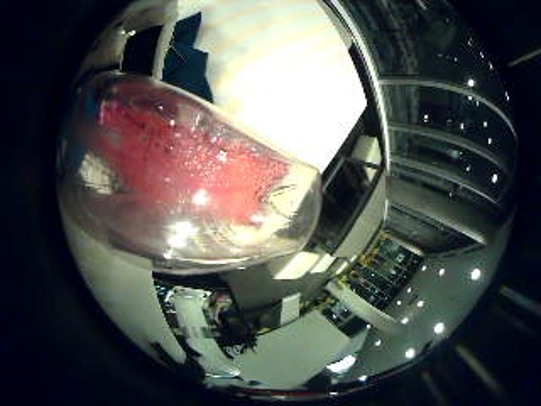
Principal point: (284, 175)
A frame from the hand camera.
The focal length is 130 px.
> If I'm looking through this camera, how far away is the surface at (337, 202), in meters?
1.856 m
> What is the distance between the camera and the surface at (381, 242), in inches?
169.0 in
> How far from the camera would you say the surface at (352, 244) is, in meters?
1.106 m
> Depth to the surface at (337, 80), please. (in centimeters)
40.3 cm
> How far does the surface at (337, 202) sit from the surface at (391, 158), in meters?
1.687 m
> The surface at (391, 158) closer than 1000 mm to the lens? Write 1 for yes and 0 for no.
0
